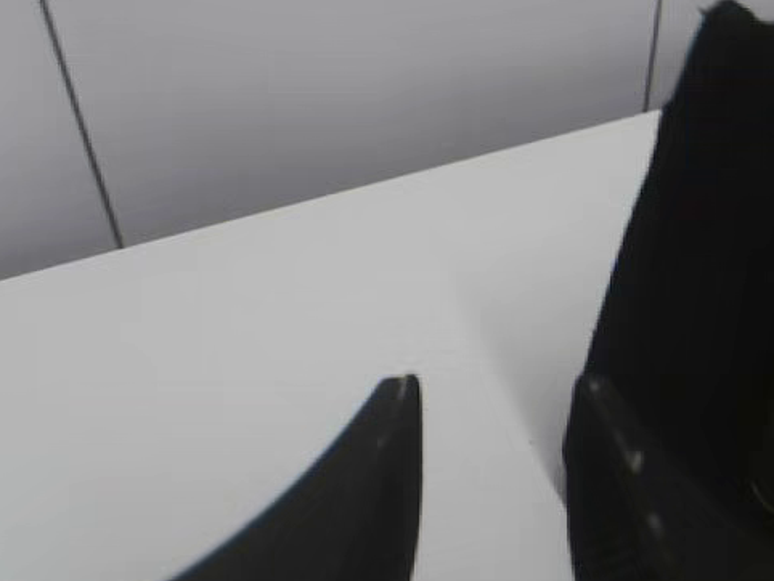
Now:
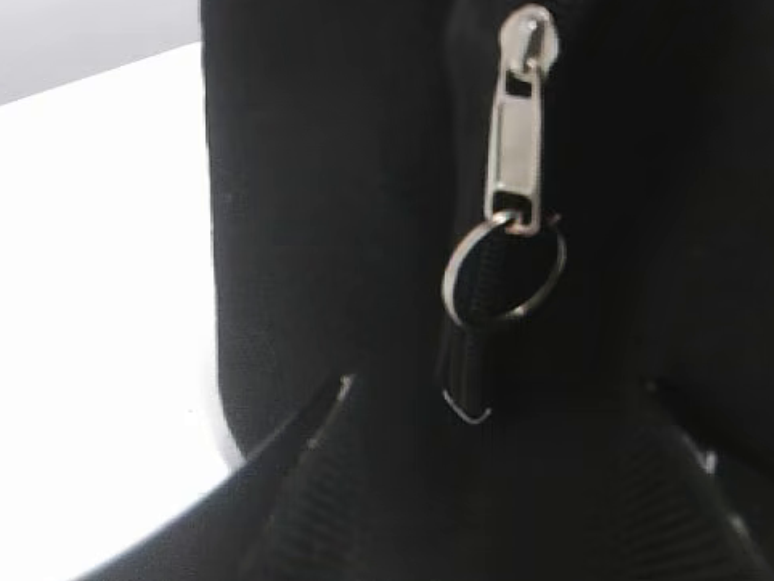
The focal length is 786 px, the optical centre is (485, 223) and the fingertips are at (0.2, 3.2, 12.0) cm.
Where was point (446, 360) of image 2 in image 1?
[762, 464]
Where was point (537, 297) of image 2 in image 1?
out of view
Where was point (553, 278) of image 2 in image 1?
out of view
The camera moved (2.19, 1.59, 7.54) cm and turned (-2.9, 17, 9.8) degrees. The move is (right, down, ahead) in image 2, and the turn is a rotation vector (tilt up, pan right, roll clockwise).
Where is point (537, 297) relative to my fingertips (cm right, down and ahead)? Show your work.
Match in image 1: out of view, so can't triangulate
Estimated depth ≈ 12.9 cm
Right of the camera = (x - centre x) × depth / focal length = (537 - 485) × 12.9 / 786 = 0.9 cm
Down from the camera = (y - centre y) × depth / focal length = (297 - 223) × 12.9 / 786 = 1.2 cm
From the fingertips = (right, down, depth) - fingertips = (0.9, 1.2, 12.9) - (0.2, 3.2, 12.0) = (0.7, -2.0, 0.9) cm
Between the fingers? no
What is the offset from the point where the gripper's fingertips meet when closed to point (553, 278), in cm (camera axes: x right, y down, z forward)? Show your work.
Match in image 1: out of view, so can't triangulate
Estimated depth ≈ 12.7 cm
Right of the camera = (x - centre x) × depth / focal length = (553 - 485) × 12.7 / 786 = 1.1 cm
Down from the camera = (y - centre y) × depth / focal length = (278 - 223) × 12.7 / 786 = 0.9 cm
From the fingertips = (right, down, depth) - fingertips = (1.1, 0.9, 12.7) - (0.2, 3.2, 12.0) = (0.9, -2.3, 0.7) cm
Between the fingers? no
